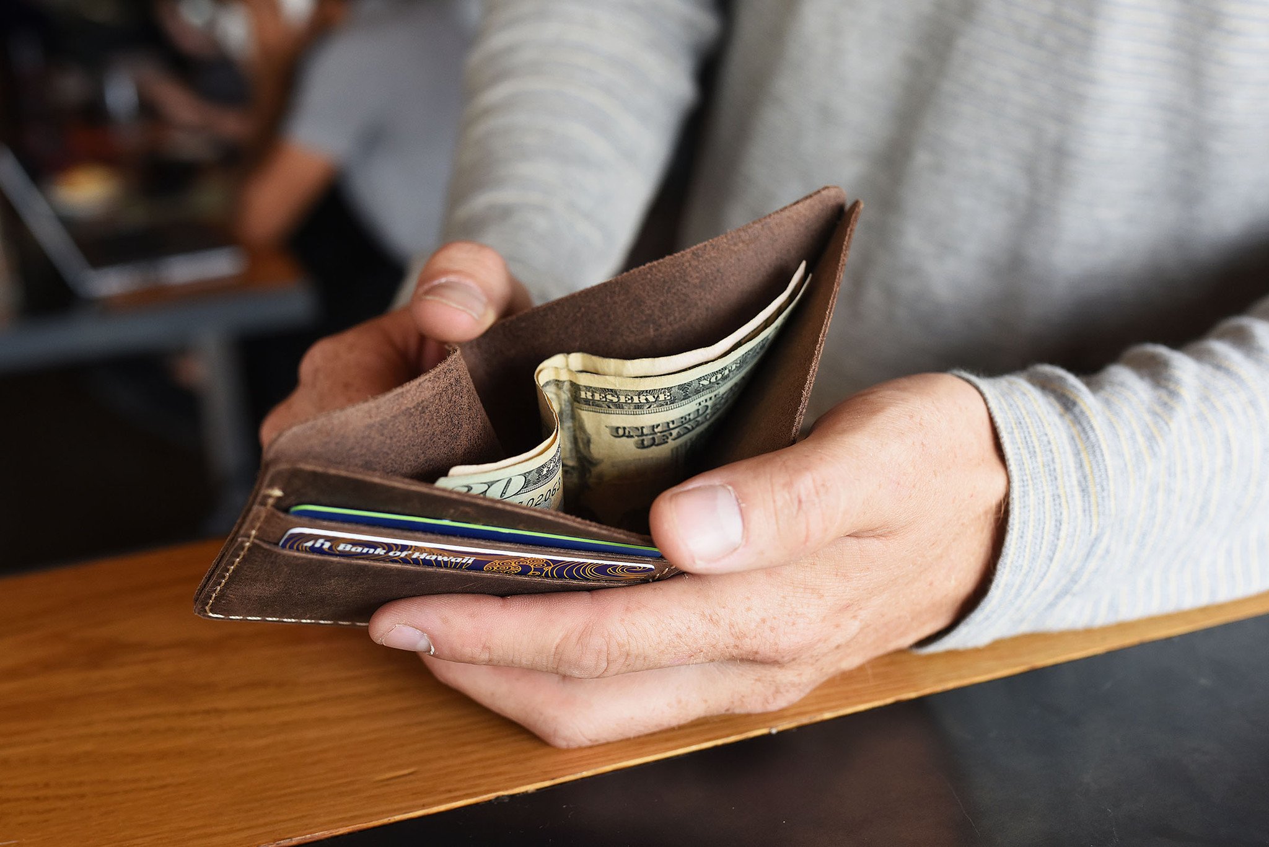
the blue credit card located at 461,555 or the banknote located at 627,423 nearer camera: the blue credit card
